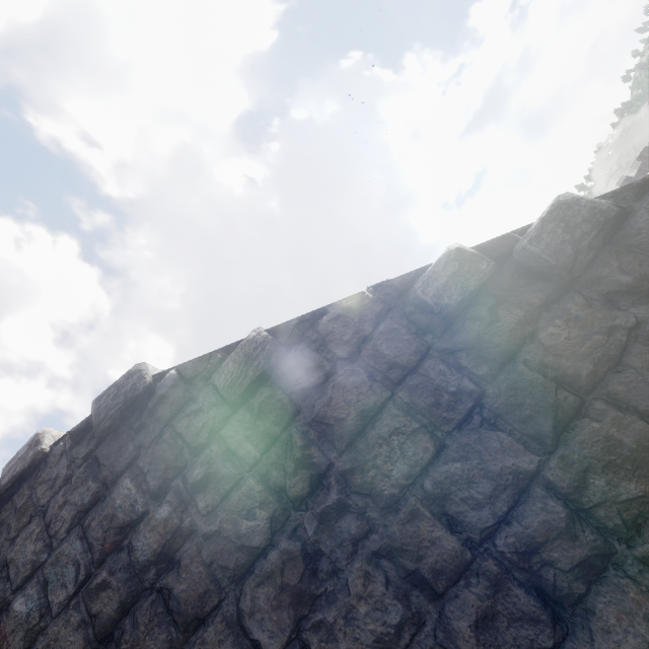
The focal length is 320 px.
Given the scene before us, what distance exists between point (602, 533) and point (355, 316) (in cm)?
201

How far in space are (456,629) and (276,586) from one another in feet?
3.59

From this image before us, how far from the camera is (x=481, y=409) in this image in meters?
2.18

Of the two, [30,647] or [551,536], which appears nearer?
[551,536]

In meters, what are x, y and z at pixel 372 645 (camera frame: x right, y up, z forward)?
(0.27, -1.81, 1.83)

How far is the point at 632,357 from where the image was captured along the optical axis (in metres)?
2.02

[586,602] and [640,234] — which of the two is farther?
[640,234]

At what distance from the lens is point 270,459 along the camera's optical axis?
2.51m

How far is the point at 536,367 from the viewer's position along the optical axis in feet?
7.13

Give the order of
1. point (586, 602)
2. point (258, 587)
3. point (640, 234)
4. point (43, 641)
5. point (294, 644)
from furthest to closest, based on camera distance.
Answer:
1. point (43, 641)
2. point (640, 234)
3. point (258, 587)
4. point (294, 644)
5. point (586, 602)

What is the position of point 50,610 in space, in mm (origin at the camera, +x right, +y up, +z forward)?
(-2211, -2309, 2615)

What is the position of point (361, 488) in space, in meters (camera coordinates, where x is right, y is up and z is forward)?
(0.25, -1.11, 2.21)

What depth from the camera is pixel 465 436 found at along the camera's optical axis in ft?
7.00

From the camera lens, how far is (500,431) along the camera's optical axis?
2.08 metres

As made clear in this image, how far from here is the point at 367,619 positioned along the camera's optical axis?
189 cm

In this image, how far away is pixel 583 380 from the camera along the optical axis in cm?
205

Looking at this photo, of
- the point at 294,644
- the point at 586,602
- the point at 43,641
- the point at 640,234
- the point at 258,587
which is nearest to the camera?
the point at 586,602

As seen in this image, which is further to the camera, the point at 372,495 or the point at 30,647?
the point at 30,647

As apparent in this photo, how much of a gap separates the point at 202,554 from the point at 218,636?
483 millimetres

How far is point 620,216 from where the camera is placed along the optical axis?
92.1 inches

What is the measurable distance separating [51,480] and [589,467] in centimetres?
450

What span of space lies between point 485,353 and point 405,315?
0.66 meters

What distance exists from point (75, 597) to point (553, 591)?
3.39 meters
